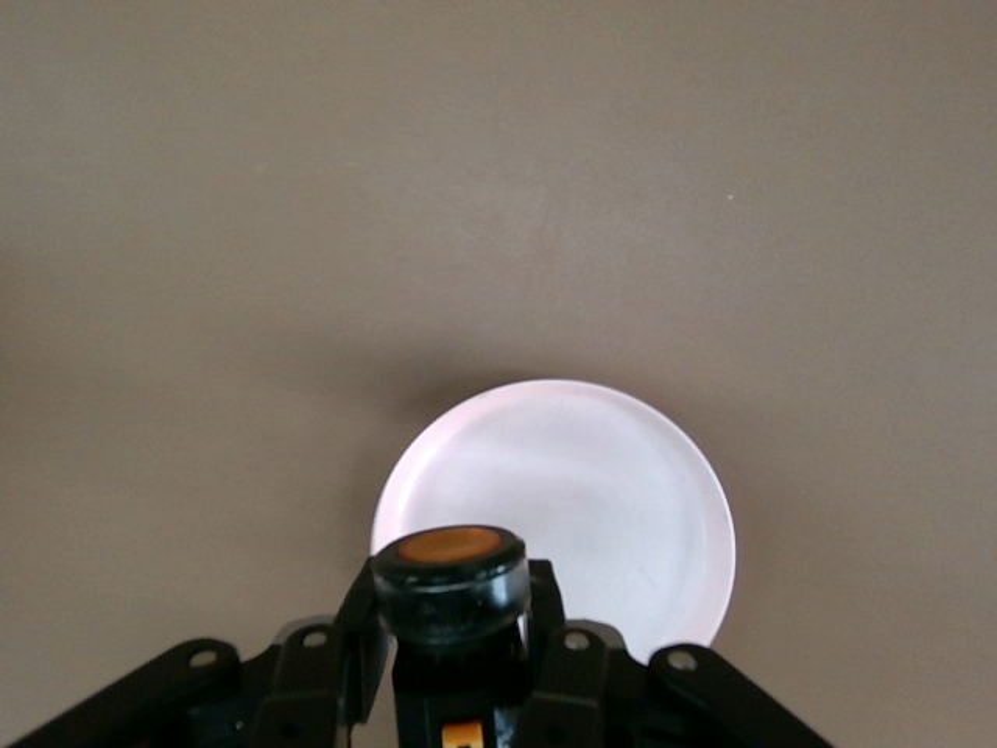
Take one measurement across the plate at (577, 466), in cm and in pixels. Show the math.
True size ≈ 17.2 cm
Edge pixels: (416, 438), (734, 568)
Size in the image = √((734 − 416)² + (568 − 438)²) = 344 px
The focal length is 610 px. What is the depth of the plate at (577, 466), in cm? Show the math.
Distance = focal length × true size / size in the image = 610 × 17.2 / 344 = 30.5 cm
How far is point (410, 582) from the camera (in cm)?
12.2
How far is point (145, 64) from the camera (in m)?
0.309
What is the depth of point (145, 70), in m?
0.309
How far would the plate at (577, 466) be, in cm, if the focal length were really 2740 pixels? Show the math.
Distance = focal length × true size / size in the image = 2740 × 17.2 / 344 = 137.0 cm
